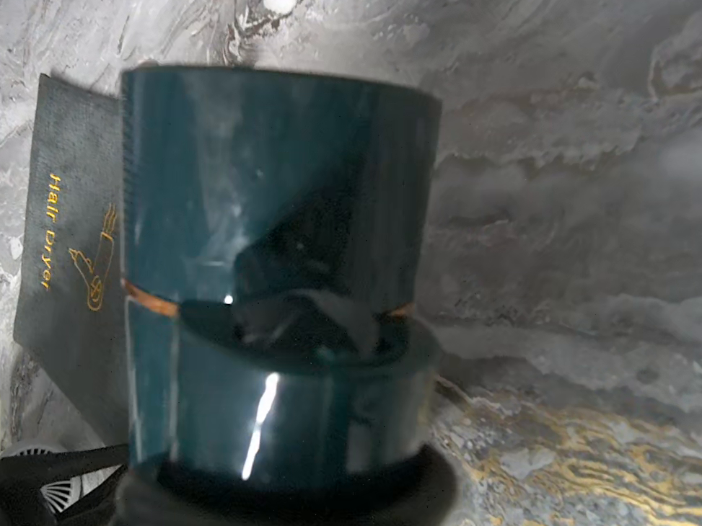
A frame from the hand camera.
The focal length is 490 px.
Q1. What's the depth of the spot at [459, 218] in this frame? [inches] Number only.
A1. 7.0

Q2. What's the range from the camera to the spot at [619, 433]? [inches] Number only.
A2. 5.8

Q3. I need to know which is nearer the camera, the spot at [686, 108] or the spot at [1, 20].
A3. spot at [686, 108]

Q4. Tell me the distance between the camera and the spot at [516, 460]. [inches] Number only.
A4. 6.3

